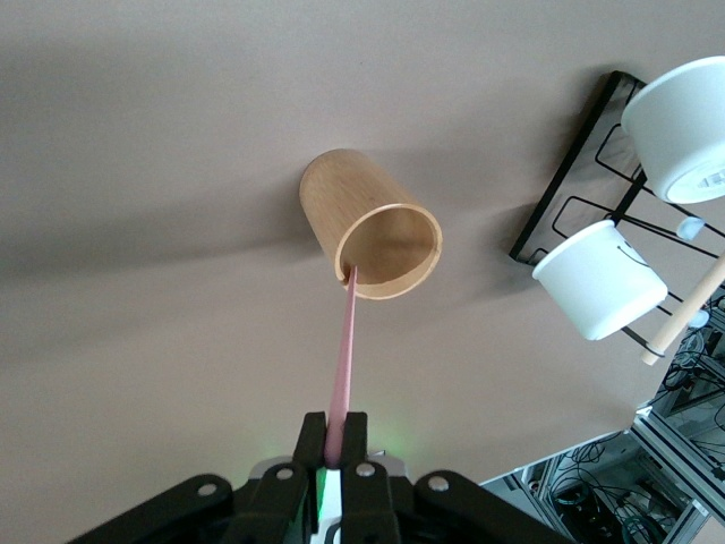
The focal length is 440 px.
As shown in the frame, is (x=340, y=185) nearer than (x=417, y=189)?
Yes

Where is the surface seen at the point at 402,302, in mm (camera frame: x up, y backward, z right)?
(-33, -520, 45)

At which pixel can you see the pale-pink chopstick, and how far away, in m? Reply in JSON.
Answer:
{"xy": [342, 363], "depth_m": 0.185}

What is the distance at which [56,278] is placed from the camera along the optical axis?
370 mm

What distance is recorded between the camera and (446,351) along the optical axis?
0.596m

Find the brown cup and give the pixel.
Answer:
(368,221)

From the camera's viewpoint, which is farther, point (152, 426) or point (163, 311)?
point (152, 426)

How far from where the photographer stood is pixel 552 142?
472mm

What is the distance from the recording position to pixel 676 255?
0.656 m

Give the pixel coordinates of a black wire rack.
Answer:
(565, 200)

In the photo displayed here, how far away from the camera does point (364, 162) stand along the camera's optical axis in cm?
37.0

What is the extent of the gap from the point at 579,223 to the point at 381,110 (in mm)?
301

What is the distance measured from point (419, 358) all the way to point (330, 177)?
315 mm

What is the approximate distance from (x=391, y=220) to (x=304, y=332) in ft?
0.595

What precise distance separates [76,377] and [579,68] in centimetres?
58.5

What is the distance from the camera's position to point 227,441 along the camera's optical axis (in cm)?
54.2

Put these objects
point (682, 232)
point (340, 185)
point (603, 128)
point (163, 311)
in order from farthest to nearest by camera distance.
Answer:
point (603, 128), point (163, 311), point (682, 232), point (340, 185)

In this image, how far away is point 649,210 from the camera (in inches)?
22.76

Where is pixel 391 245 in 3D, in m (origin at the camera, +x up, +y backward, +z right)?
(0.024, -0.372, 0.022)

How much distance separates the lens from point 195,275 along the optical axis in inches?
16.25
